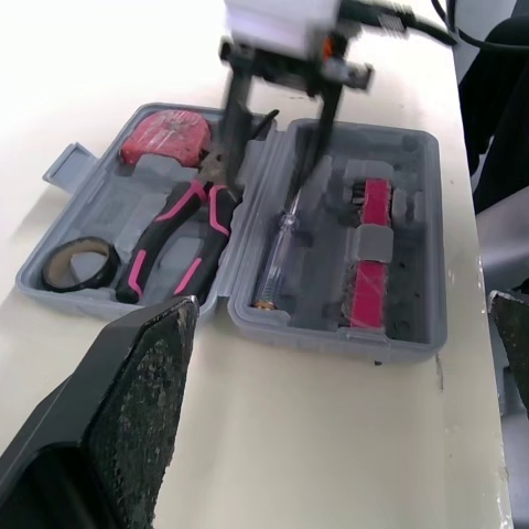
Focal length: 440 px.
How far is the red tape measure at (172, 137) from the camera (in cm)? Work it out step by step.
Actual size ≈ 6.1 cm
Edges: (127, 136), (211, 139)
Apparent size = √((211 − 127)² + (139 − 136)²) = 84 px
Depth = focal length × actual size / apparent size = 440 × 6.1 / 84 = 32.0 cm
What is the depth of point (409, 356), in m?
0.223
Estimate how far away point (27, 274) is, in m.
0.242
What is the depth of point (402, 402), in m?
0.223
